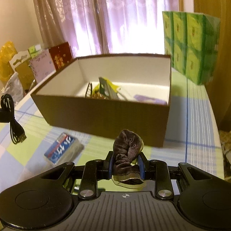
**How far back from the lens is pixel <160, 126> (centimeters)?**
Approx. 21.8 cm.

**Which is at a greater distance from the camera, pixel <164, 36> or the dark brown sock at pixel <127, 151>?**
Pixel <164, 36>.

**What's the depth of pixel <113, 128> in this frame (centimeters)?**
Approx. 27.0 cm.

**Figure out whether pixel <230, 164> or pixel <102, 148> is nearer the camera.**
Pixel <102, 148>.

